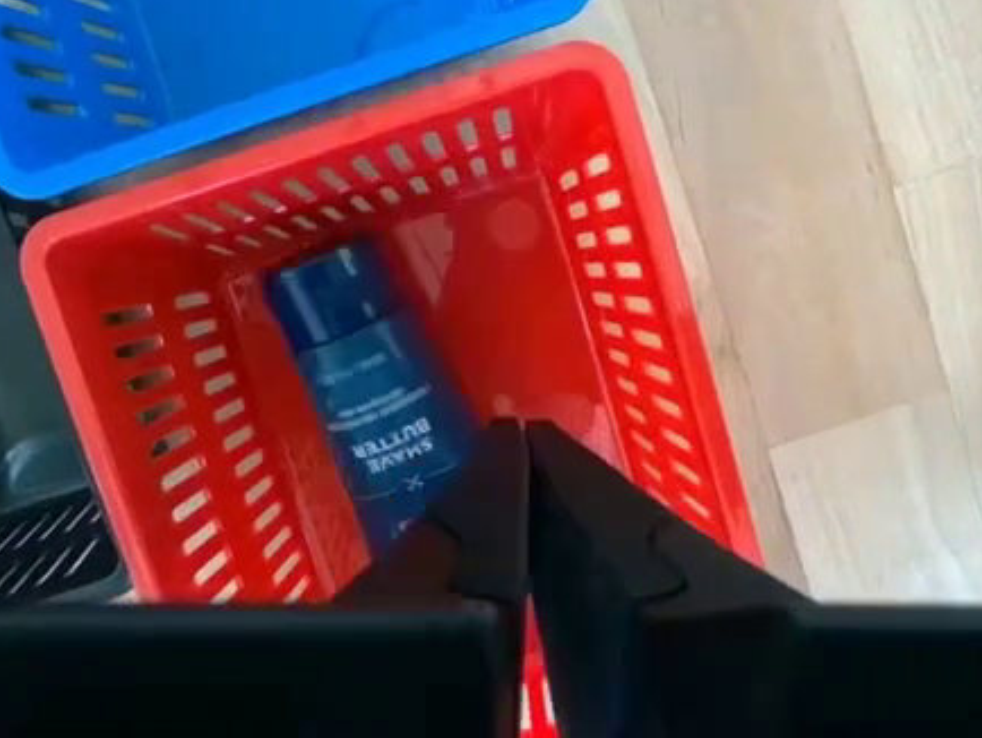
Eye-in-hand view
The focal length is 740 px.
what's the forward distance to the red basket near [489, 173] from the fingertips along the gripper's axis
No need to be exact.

7 centimeters

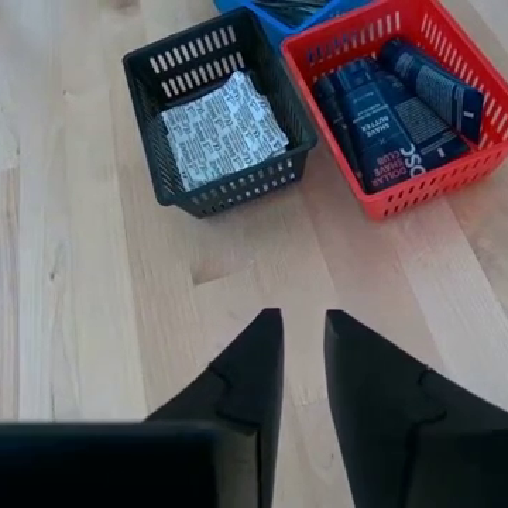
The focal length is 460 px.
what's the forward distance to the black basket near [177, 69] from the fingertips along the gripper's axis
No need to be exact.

32 centimeters

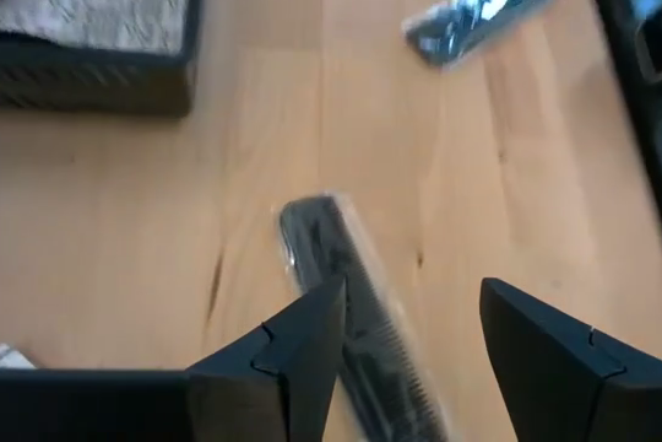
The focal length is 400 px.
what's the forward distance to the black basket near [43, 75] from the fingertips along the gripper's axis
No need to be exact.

5 centimeters

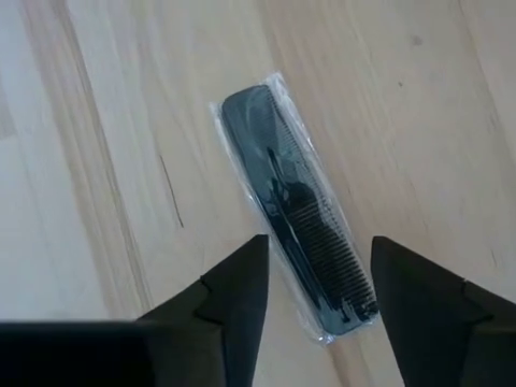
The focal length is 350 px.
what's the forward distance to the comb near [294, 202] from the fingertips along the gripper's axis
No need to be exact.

6 centimeters

